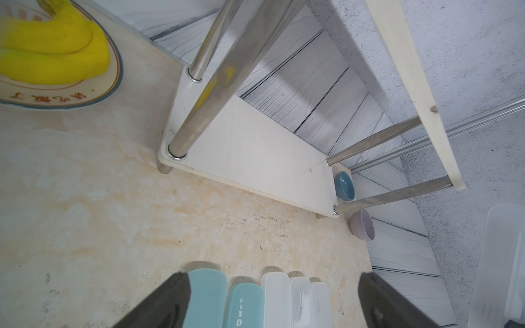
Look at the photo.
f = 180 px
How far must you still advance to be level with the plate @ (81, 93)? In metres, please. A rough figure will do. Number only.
0.22
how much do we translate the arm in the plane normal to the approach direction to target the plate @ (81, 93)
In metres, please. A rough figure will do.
left by 0.27 / up by 0.07
